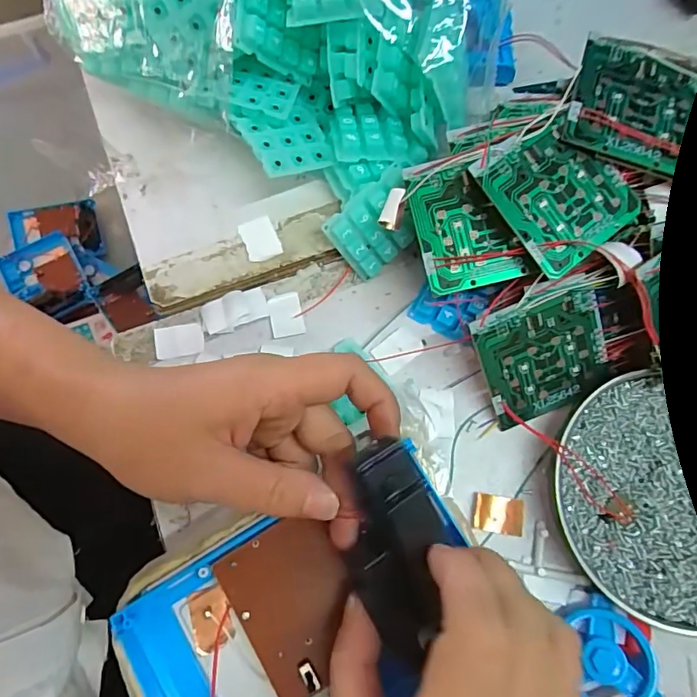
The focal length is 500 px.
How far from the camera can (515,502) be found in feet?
0.95

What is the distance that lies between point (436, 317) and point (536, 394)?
0.07 meters

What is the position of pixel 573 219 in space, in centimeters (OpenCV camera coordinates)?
(11.8, -6.8, 26.3)

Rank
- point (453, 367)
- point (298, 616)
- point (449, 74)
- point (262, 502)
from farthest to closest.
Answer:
point (453, 367)
point (449, 74)
point (298, 616)
point (262, 502)

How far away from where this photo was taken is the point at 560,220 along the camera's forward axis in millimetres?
262

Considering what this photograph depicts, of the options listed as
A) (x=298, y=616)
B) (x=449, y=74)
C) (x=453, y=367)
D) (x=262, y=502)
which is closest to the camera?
(x=262, y=502)

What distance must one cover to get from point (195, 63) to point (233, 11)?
0.119ft

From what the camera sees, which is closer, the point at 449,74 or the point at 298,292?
the point at 449,74

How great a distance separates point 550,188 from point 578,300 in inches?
2.48

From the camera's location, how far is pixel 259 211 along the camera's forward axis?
31.9 cm

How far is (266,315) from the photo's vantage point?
315mm

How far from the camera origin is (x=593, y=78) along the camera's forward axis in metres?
0.27

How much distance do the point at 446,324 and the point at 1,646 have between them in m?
0.27

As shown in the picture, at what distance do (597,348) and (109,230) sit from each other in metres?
1.07

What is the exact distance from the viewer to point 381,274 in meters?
0.32

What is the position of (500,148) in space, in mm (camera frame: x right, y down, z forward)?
(80, -105, 262)

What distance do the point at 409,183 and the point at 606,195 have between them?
0.10 meters

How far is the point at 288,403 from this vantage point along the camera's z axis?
21.3cm

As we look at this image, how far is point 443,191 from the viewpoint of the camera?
278 millimetres

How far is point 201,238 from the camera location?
0.31 m

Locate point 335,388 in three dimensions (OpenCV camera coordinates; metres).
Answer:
(-0.006, 0.018, 0.221)

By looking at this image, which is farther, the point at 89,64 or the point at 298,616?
the point at 89,64

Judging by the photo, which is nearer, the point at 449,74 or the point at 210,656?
the point at 210,656
